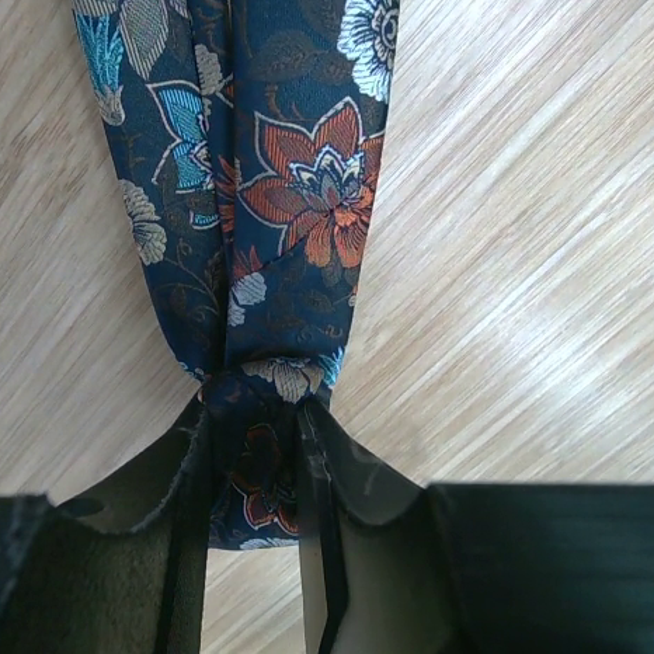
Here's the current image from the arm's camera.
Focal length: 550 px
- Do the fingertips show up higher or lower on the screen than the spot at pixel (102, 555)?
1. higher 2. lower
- 1. higher
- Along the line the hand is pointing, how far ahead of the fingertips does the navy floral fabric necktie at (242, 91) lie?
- 1.7 centimeters
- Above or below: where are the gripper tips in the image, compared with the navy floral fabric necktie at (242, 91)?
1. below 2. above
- 1. below
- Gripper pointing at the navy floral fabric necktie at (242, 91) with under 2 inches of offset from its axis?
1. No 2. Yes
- 1. No
